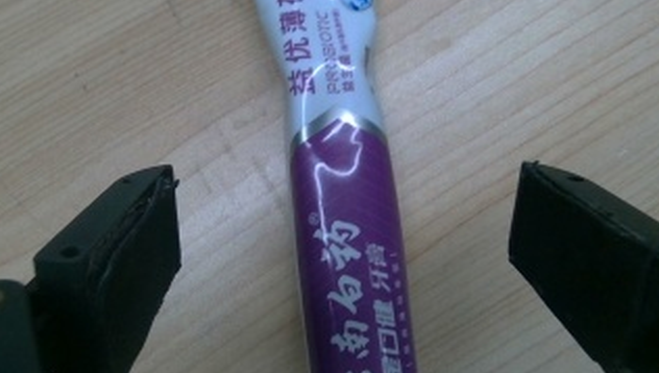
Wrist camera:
Camera-to-toothpaste tube at <347, 228> range (m)? ~0.127 m
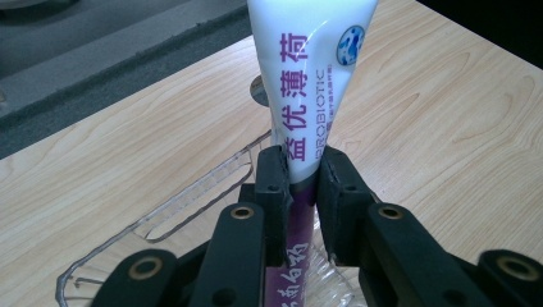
Camera-to-pixel <168, 197> range (m)? ~0.229 m
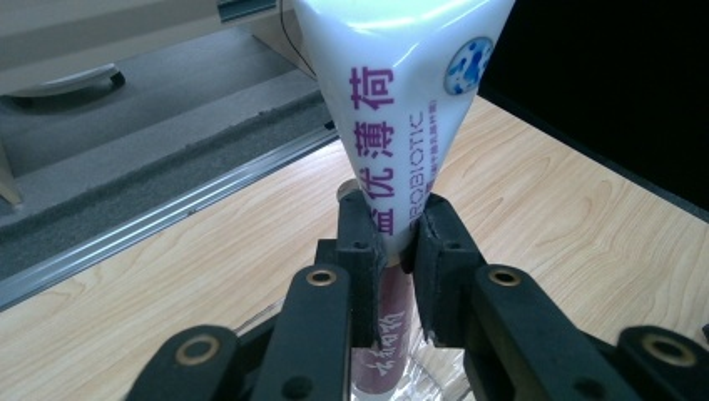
Camera-to-tube at <393, 109> range (m)? ~0.066 m
